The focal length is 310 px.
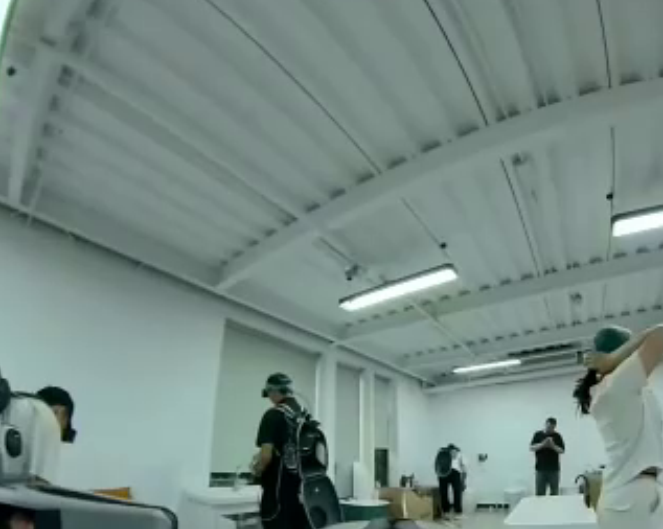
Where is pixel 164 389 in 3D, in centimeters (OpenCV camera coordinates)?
(-150.3, 99.7, 253.1)

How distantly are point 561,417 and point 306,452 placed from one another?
4.405m

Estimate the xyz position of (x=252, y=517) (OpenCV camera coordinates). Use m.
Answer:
(-0.790, 2.063, 2.128)

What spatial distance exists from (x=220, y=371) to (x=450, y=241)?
2.547 m

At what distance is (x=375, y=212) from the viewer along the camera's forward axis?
2.441 meters

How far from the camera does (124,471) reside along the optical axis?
1.970m

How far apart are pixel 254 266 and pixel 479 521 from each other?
15.551 feet

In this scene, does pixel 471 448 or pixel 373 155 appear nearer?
pixel 373 155

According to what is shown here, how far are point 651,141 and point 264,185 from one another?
2.548 meters

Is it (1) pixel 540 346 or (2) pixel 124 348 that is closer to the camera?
(2) pixel 124 348

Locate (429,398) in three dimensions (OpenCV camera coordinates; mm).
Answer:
(1773, 2411, 5187)

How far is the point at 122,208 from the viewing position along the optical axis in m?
2.453

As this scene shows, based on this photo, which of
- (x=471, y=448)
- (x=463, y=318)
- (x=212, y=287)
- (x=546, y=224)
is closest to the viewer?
(x=546, y=224)

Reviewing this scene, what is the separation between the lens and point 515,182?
78.97 inches

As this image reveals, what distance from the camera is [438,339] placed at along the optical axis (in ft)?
14.320

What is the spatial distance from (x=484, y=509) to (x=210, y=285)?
18.416 feet

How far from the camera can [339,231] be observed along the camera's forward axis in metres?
2.647

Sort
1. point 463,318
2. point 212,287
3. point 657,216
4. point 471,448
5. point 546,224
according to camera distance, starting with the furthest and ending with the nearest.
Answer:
1. point 471,448
2. point 463,318
3. point 212,287
4. point 546,224
5. point 657,216

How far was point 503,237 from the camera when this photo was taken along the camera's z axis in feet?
8.147

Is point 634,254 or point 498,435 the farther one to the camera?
point 498,435

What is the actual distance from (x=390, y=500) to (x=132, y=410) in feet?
10.955

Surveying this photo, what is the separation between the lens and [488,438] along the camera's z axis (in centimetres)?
429.8

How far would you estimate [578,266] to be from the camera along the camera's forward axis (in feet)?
8.566
